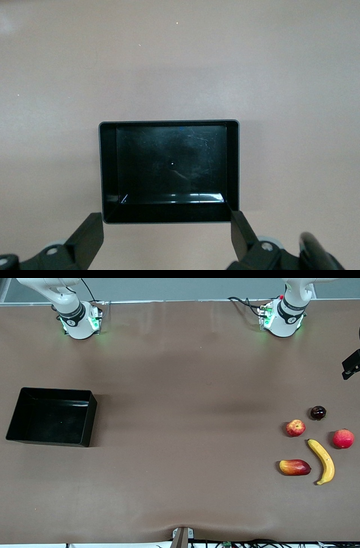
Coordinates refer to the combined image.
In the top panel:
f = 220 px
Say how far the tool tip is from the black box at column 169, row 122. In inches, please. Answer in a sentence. From the end effector fingertips to the black box at column 169, row 122 it is 16.1 inches.
